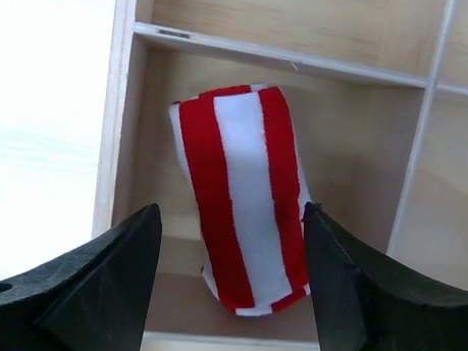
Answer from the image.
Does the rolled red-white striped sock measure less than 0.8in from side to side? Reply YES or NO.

NO

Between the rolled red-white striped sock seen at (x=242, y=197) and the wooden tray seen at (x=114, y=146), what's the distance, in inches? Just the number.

1.9

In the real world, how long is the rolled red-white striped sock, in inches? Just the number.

3.4

